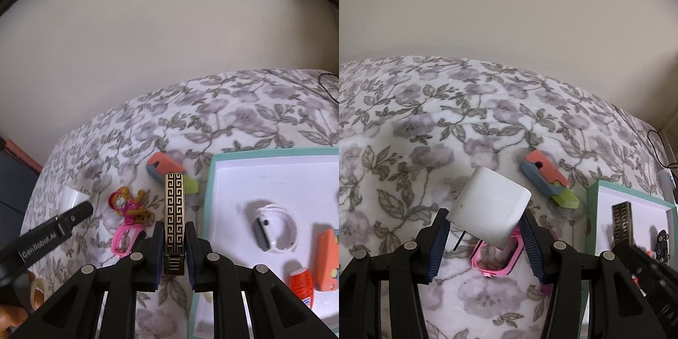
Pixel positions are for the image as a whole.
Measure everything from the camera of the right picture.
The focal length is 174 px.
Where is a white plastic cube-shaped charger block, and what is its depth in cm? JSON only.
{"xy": [492, 203], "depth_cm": 10.5}
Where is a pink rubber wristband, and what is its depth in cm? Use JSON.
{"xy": [498, 260], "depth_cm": 18.7}
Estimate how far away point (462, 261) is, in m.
0.183
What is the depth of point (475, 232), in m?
0.101
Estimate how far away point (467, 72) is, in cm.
37.6
